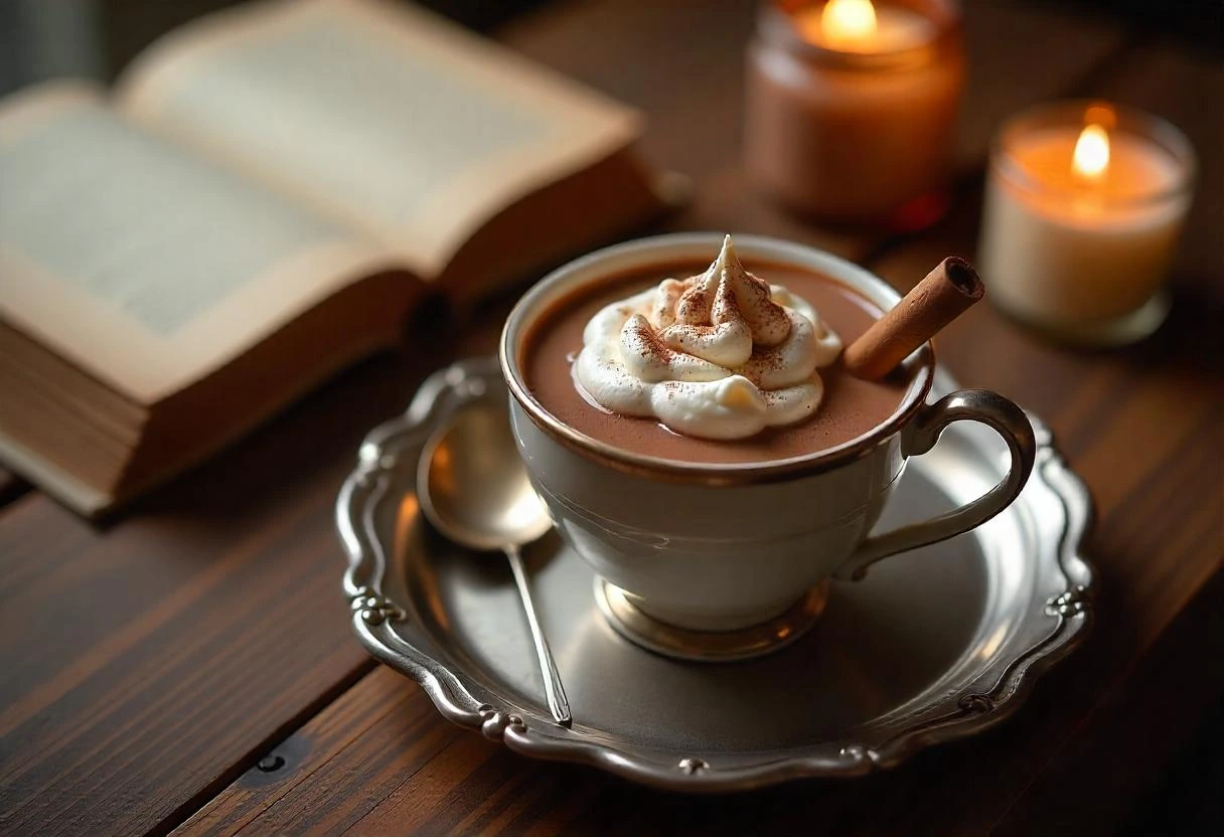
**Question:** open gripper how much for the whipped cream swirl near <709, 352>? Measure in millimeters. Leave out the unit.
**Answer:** 60

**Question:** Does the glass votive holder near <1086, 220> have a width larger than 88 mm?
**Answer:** nope

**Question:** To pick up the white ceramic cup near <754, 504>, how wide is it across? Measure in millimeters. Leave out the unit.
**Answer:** 90

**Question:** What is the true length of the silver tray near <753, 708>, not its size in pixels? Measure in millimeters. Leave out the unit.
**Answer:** 177

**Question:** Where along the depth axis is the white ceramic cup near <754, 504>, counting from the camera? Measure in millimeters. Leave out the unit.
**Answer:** 430

